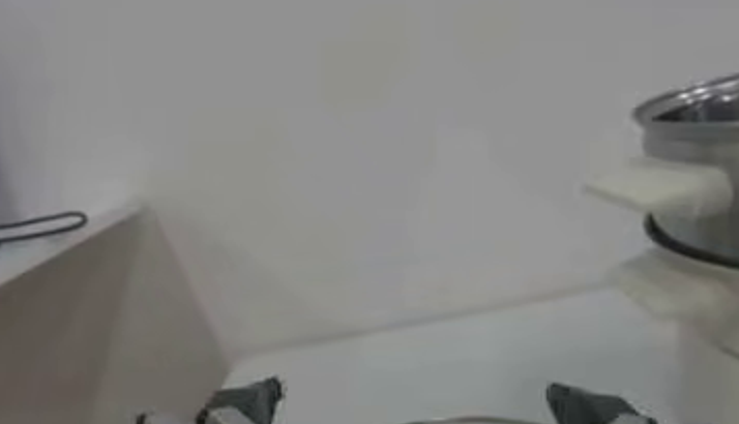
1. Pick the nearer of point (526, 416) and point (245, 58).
point (526, 416)
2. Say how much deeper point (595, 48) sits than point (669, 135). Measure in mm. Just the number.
342
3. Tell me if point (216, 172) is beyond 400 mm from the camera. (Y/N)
Y.
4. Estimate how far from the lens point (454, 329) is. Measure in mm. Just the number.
721
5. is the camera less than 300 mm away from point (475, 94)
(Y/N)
N.
